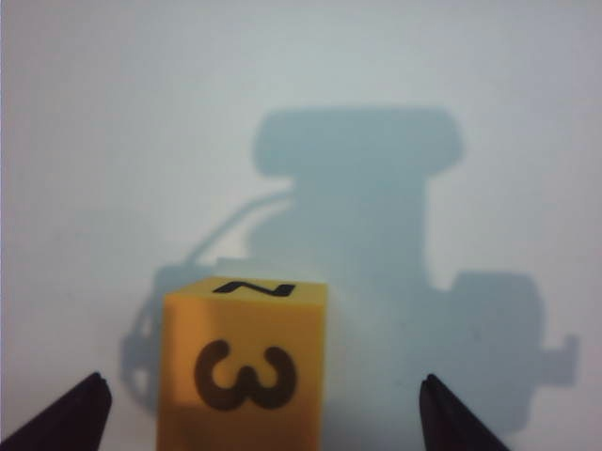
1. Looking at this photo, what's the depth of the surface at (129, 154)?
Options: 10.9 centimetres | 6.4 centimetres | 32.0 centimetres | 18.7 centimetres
18.7 centimetres
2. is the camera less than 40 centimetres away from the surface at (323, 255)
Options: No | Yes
Yes
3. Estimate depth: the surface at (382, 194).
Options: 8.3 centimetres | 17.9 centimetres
17.9 centimetres
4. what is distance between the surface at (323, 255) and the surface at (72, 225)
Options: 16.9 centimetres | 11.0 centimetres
11.0 centimetres
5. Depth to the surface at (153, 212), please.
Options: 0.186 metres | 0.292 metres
0.186 metres
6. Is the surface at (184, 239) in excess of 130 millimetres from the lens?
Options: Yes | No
Yes
